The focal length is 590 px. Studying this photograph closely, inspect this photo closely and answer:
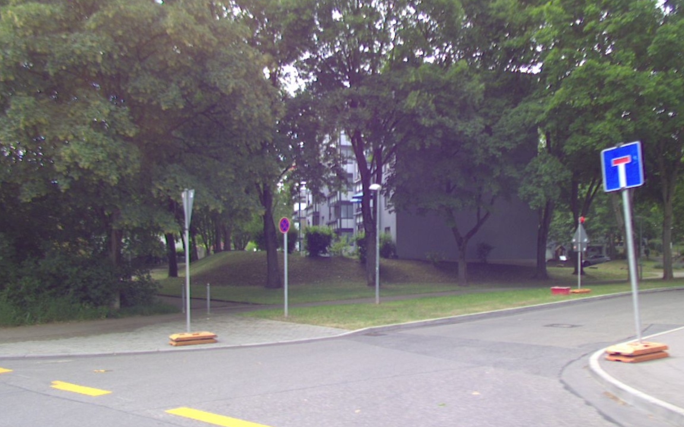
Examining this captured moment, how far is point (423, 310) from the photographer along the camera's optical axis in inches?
701

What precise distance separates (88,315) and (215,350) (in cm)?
858

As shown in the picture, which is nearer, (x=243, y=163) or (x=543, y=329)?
(x=543, y=329)

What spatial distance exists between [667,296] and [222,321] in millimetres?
16509

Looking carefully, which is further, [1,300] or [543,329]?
[1,300]

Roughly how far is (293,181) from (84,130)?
2606 cm

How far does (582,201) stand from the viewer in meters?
45.8

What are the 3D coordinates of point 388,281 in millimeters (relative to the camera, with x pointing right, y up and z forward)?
(3062, -4334, 38294)

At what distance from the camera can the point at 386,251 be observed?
43254 mm

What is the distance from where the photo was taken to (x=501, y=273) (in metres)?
42.5

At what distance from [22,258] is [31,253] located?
1.54 feet

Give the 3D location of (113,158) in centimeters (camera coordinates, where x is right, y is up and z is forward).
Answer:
(-564, 132, 1501)

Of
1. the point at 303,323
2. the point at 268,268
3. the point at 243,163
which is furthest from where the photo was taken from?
the point at 268,268

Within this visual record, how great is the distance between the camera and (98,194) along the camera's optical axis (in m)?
19.3

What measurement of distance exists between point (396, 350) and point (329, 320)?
15.6 ft

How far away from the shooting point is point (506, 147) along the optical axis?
31852 mm

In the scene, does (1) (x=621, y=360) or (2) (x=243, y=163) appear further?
(2) (x=243, y=163)

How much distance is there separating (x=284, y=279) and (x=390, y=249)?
927cm

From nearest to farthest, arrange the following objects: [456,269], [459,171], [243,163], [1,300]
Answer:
[1,300] < [243,163] < [459,171] < [456,269]

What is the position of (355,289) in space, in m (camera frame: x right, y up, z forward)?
(0.76, -3.94, 31.30)

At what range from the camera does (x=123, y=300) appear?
19617 millimetres

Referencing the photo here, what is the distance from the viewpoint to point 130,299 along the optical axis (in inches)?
760

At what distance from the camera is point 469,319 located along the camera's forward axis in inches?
627
